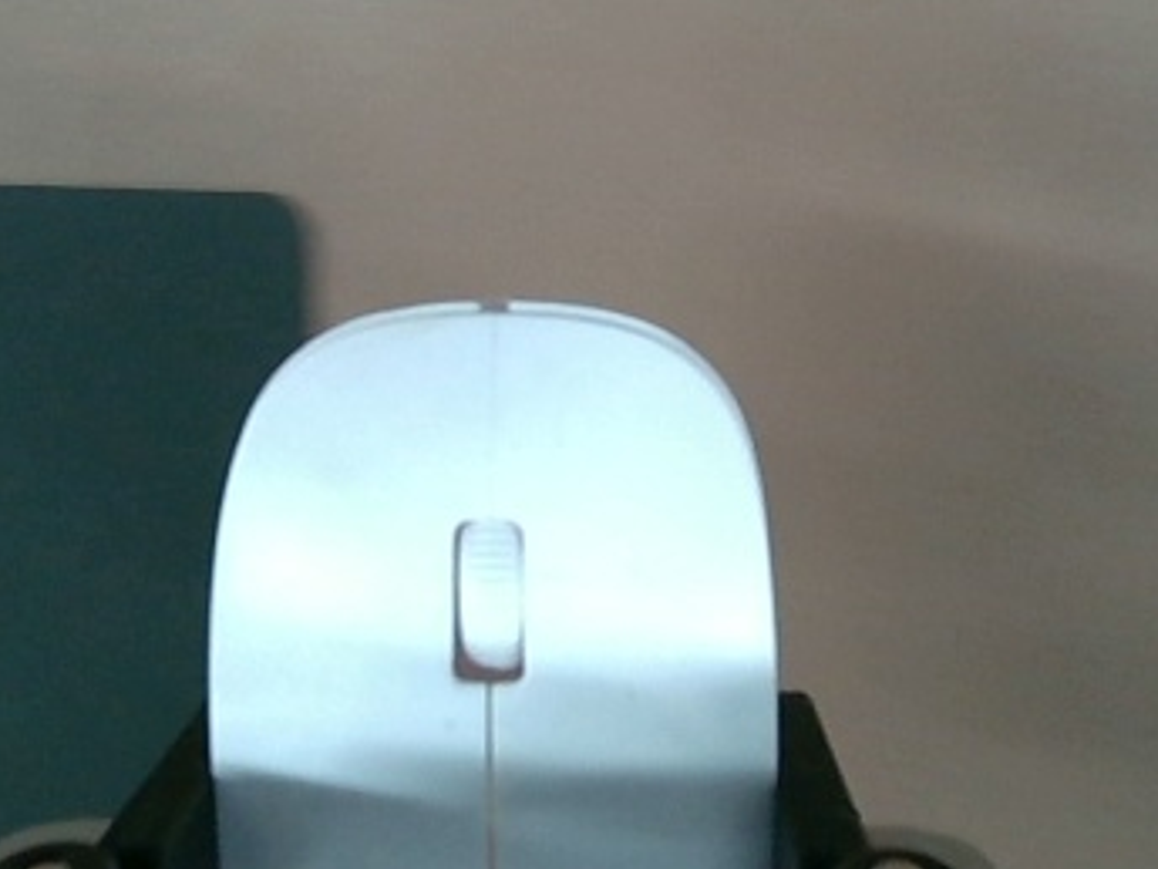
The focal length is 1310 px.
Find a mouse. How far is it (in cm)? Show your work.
Pixel: (493, 688)
Endpoints: (210, 698), (772, 698)
Apparent size = 772 − 210 = 562 px
True size ≈ 5.6 cm
Depth = focal length × true size / apparent size = 1310 × 5.6 / 562 = 13.1 cm
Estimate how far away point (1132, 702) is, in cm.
31.1
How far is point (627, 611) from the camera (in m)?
0.129
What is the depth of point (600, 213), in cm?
29.7
